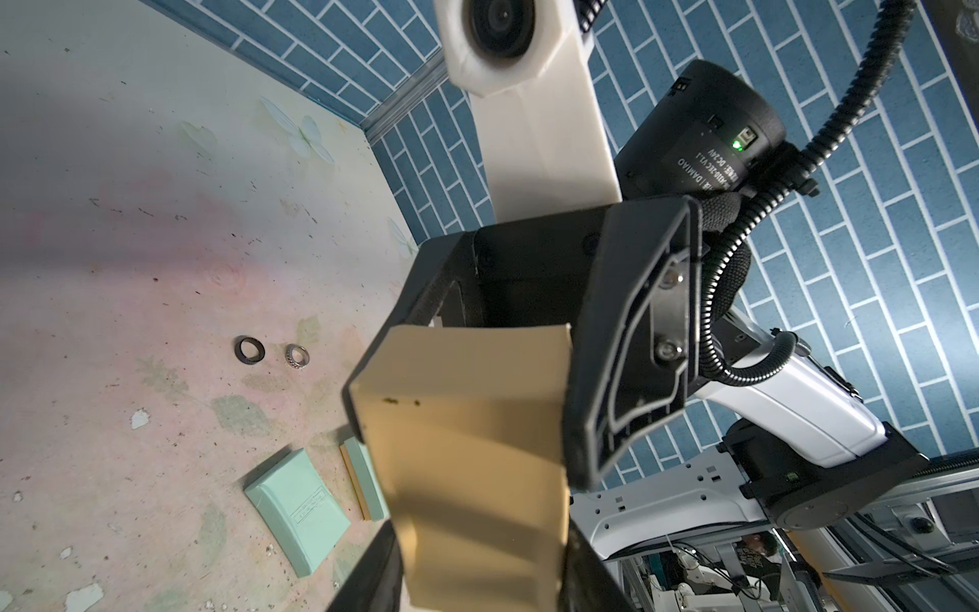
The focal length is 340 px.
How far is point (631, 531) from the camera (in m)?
0.401
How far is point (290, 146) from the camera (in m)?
0.485
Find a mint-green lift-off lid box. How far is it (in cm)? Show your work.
Pixel: (297, 506)
Edges: (272, 468), (327, 554)
Size in pixels = sqrt((327 - 272)^2 + (554 - 468)^2) = 102 px
Physical size ≈ 8.3 cm
Distance = focal length * physical size / size in pixels = 340 * 8.3 / 102 = 27.7 cm
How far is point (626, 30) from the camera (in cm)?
57.8
